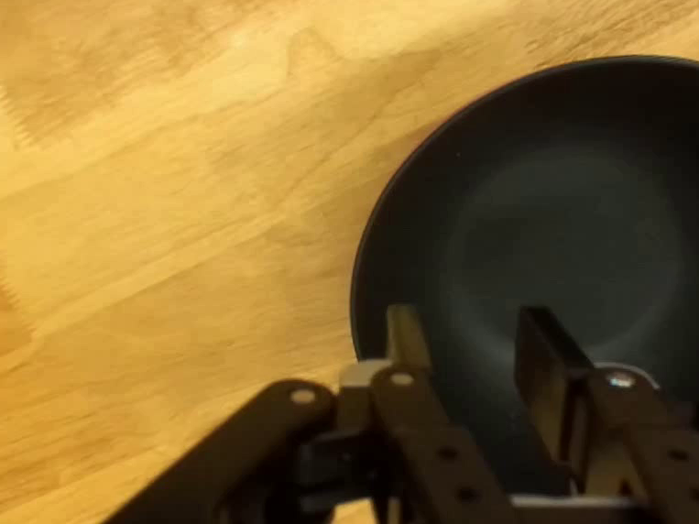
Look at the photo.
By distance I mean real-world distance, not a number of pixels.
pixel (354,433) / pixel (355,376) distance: 0.020 m.
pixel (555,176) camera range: 0.299 m.
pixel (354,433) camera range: 0.118 m.
